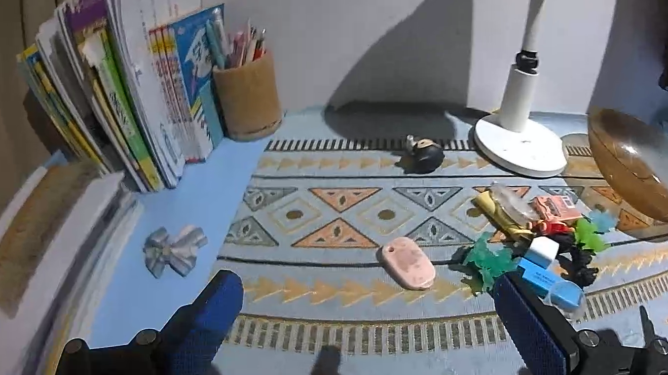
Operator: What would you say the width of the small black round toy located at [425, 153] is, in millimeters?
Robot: Probably around 47 mm.
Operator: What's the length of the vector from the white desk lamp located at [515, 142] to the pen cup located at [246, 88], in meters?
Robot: I get 0.40 m.
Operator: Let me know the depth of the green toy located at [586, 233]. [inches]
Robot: Depth: 11 in.
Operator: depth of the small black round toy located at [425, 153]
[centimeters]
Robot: About 36 cm from the camera.
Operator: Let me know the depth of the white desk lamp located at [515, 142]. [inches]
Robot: 16 in from the camera.
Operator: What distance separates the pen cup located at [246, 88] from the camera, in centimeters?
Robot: 39 cm from the camera.
